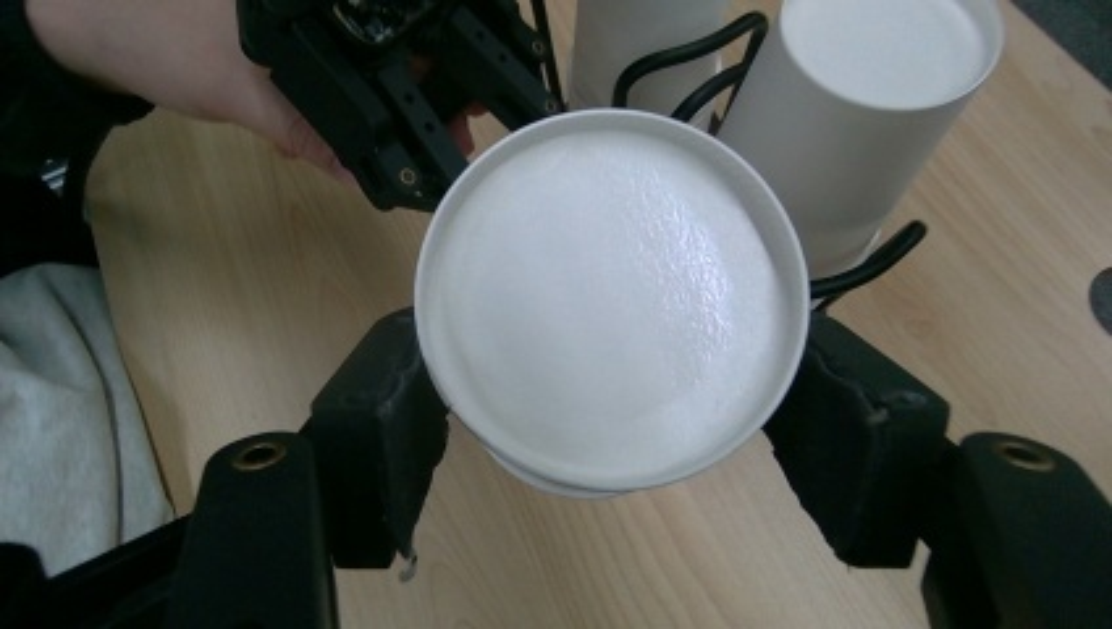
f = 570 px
**Quick check: width of the white paper cup seen at (612, 300)? Report lengths in meters.**
0.056 m

